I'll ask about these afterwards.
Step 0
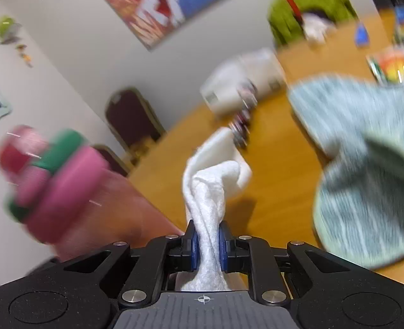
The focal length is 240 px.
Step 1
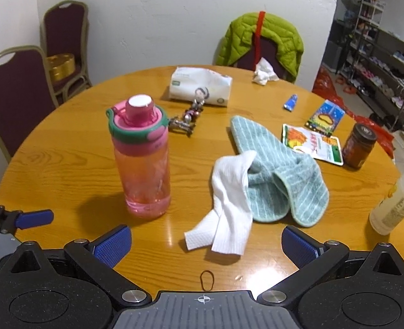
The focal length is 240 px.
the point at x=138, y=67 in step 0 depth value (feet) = 5.4
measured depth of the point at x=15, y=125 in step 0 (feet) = 4.1
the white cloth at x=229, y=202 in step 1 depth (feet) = 1.2
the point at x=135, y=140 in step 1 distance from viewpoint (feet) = 0.9
